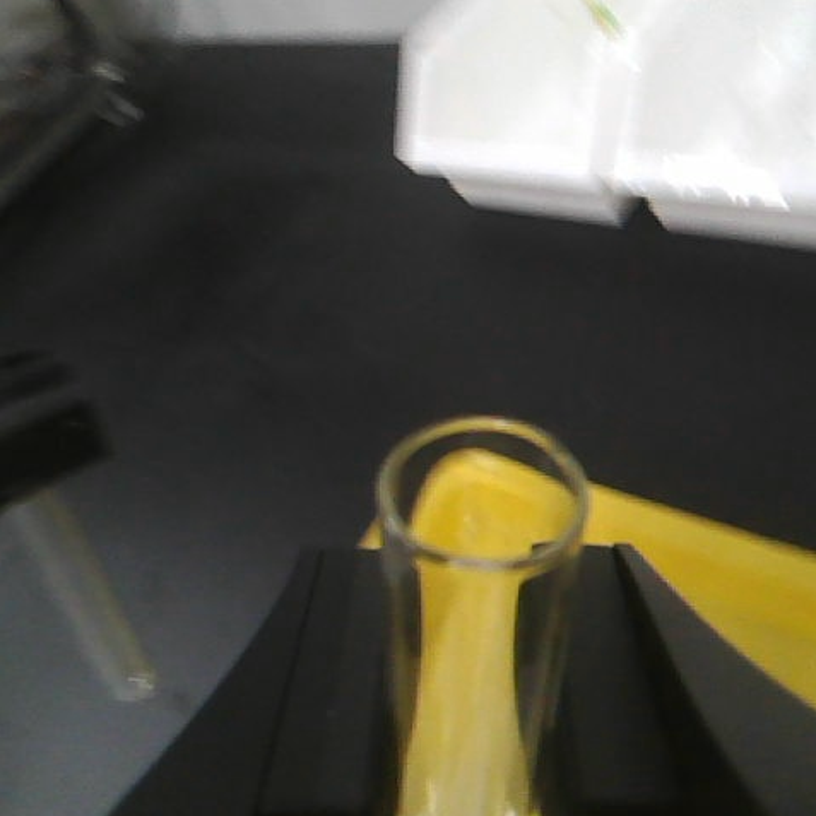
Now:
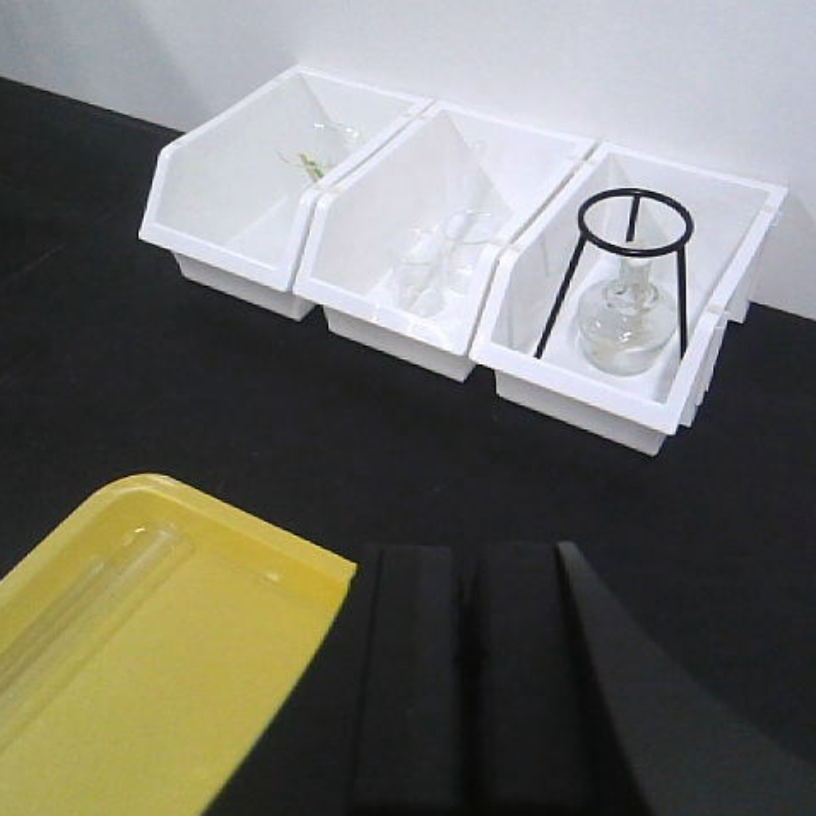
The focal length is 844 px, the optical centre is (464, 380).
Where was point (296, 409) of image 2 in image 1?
[641, 342]
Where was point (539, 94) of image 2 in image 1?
out of view
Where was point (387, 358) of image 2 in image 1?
[752, 248]
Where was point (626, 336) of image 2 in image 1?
out of view
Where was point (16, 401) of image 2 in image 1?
[313, 387]
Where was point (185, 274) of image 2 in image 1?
[468, 202]
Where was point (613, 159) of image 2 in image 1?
out of view
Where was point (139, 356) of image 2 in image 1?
[434, 309]
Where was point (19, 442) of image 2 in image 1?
[325, 436]
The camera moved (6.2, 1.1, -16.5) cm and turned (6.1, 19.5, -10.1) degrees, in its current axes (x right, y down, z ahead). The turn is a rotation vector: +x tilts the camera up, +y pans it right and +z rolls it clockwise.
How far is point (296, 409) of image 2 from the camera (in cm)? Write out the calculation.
In image 1: (641, 342)
Lens distortion: small
Corrected for the turn = (641, 342) rotated by (-6.1, -19.5, 10.1) degrees = (348, 438)
Parallax in x = 348 - 296 = 52 px
Pixels from centre = 348 - 464 = -116 px
Depth = (focal length * move right - pixels from centre * move ahead) / parallax = (844 * 6.2 - (-116) * (-16.5)) / 52 = (5232.8 - 1914) / 52 = 3318.8 / 52 = 63.8 cm
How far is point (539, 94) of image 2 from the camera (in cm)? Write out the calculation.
In image 1: out of view, so can't triangulate
Estimated depth ≈ 72.0 cm
